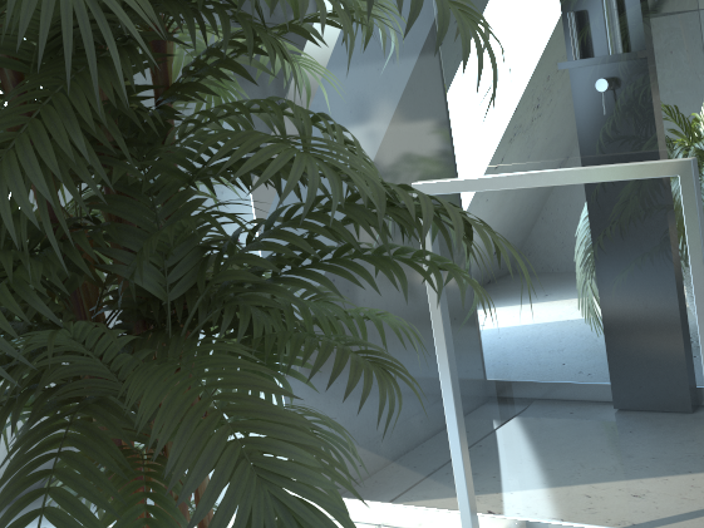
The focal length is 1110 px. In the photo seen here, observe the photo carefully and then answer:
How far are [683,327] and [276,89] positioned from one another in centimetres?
114

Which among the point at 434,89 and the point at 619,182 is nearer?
the point at 619,182

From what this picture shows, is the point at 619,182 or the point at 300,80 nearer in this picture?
the point at 300,80

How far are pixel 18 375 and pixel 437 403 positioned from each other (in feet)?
4.83

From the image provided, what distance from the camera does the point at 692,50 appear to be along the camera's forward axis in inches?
82.9

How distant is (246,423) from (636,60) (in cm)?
140

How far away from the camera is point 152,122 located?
4.26ft

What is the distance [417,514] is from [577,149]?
101 cm

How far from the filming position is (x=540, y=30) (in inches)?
90.0

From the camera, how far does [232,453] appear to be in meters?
1.04

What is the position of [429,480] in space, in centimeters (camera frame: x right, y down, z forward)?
(19, 52, 271)

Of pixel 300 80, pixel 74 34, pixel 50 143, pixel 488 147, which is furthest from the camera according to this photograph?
pixel 488 147

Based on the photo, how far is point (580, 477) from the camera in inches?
97.0

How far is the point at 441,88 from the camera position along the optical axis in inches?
96.9

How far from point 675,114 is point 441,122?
1.80 ft

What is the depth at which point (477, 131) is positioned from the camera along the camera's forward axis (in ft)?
7.97

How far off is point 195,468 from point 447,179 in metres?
1.41

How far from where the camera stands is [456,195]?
2498mm

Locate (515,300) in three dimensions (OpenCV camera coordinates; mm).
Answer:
(362, 80, 2464)

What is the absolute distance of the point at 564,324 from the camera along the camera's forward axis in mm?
2404

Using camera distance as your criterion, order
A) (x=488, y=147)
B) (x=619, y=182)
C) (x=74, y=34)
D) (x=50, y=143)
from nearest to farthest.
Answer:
(x=50, y=143) < (x=74, y=34) < (x=619, y=182) < (x=488, y=147)

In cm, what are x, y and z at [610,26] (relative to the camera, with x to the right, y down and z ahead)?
(52, -48, 219)
